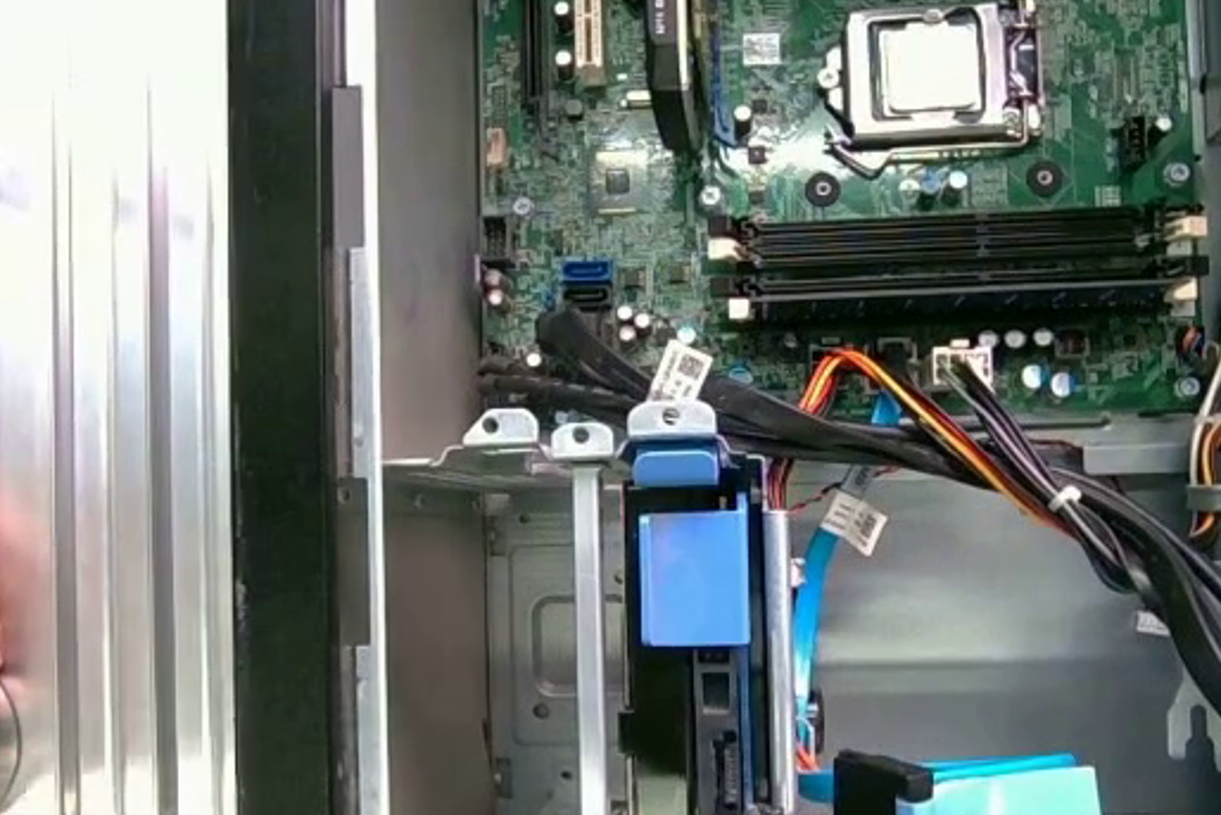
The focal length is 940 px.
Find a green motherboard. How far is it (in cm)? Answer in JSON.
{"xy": [585, 181], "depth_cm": 33.2}
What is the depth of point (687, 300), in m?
0.327
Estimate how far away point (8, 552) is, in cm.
36.5
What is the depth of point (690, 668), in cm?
18.9
